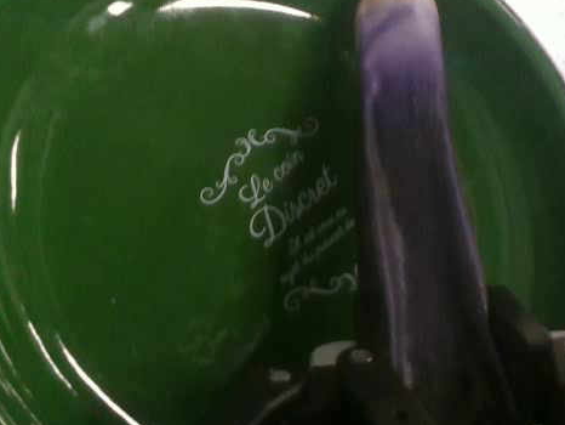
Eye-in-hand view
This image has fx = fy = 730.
Which is at a greater distance from the camera, pixel (325, 22) or pixel (108, 285)? Format: JSON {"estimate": "pixel (325, 22)"}
How far is pixel (526, 153) from me, looking through this camera? (Unit: centimetres) Format: JSON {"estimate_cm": 28}
depth from camera for pixel (300, 254)
(Unit: centimetres) Format: JSON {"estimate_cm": 25}
Between pixel (223, 233) and pixel (536, 171), how far is it? (Unit: centimetres) Format: JSON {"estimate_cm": 12}
Not the pixel distance, the real one: how far is pixel (325, 22) from pixel (300, 254)? (Unit: centimetres) Format: JSON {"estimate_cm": 9}
Work out how far pixel (526, 153) is from pixel (108, 285). (Unit: centimetres) Format: JSON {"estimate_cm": 16}
What distance is pixel (536, 171) from the camera at? (Unit: centimetres) Format: JSON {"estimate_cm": 27}
